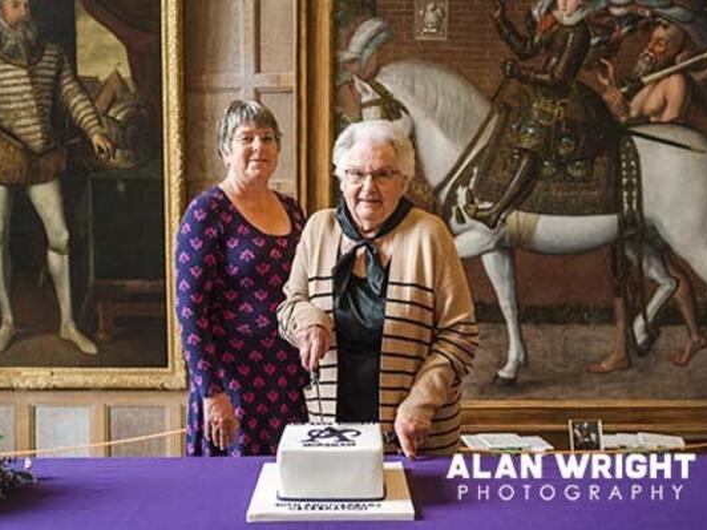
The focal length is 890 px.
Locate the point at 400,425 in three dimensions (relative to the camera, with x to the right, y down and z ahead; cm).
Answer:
(12, 40, 222)

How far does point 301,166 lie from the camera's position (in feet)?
13.7

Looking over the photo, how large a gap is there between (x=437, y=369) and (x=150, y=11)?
2606 millimetres

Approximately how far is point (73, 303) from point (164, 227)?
0.57m

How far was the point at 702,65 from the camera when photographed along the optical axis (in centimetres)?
421

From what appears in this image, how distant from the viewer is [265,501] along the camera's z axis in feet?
6.18

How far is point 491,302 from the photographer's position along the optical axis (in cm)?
430

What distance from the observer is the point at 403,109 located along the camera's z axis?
4217 millimetres

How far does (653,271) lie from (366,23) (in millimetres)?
1807

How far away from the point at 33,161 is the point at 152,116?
1.97 feet

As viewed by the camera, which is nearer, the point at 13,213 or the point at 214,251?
the point at 214,251

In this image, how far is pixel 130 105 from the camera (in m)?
4.17

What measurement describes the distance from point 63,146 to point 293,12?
1253 millimetres

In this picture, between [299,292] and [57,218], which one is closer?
[299,292]

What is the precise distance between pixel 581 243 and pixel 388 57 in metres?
1.28

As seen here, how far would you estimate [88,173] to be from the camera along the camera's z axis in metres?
4.20

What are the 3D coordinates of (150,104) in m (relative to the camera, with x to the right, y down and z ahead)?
(-0.95, -0.75, 4.17)

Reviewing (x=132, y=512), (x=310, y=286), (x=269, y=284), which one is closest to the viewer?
(x=132, y=512)

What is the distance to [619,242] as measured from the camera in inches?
168

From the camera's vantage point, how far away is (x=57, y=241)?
4234 mm

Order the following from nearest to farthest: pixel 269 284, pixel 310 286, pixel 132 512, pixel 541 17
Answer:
pixel 132 512 < pixel 310 286 < pixel 269 284 < pixel 541 17

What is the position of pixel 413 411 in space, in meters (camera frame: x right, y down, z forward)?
(0.15, 0.37, 2.23)
